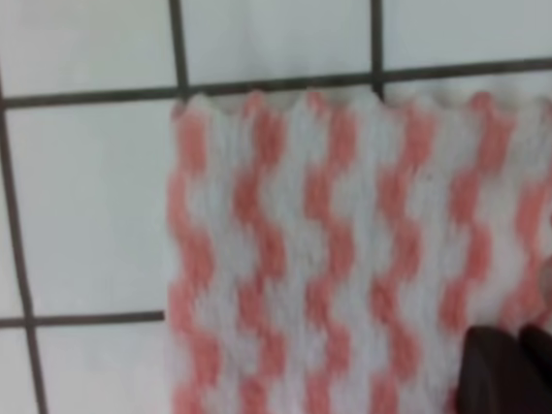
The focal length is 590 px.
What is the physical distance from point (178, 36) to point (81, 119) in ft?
0.103

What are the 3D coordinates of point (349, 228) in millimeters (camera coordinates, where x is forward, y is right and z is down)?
(142, 18, 5)

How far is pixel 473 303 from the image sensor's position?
141 mm

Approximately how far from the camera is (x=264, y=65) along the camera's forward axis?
0.141 metres

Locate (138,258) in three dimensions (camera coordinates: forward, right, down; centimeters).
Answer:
(15.2, -3.6, 1.3)

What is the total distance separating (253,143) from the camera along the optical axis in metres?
0.140

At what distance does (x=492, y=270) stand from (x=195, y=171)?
2.90 inches

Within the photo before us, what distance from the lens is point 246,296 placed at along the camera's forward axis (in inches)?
5.74

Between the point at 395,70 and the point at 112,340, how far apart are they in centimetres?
10.0

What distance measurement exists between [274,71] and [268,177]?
25 millimetres

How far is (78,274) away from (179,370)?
3.7 centimetres

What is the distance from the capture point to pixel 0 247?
153 mm

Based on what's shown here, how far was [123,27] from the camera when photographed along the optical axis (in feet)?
0.461

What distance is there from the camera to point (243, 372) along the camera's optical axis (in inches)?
5.88

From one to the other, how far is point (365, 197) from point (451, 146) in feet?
0.075

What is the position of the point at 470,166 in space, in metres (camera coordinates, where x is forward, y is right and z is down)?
(0.138, 0.045, -0.009)

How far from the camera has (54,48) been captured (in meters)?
0.142

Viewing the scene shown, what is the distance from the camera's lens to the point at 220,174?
14.1 cm
